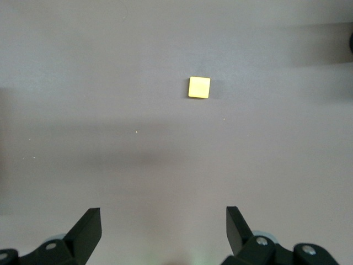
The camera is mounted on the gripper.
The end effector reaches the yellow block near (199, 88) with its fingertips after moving three inches right, five inches up and sixteen inches forward.
